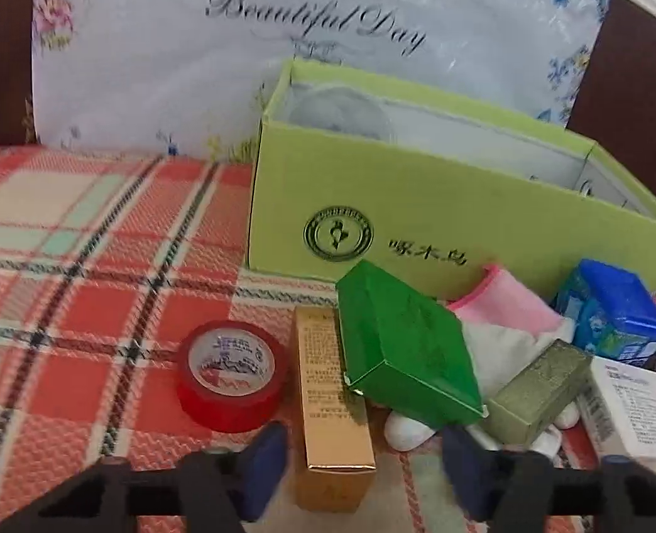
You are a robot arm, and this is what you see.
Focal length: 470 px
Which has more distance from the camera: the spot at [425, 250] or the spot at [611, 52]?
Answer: the spot at [611, 52]
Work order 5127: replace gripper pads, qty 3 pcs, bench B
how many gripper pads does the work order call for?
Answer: The work order calls for 3 pcs.
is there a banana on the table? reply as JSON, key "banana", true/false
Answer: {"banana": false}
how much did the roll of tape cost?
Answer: The photo can't tell me what the tape cost.
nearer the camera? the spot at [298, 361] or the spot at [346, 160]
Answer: the spot at [298, 361]
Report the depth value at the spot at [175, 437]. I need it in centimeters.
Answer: 16.9 cm
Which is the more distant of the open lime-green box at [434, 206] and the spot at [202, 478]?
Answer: the open lime-green box at [434, 206]
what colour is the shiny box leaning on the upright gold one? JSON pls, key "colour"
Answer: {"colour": "green"}
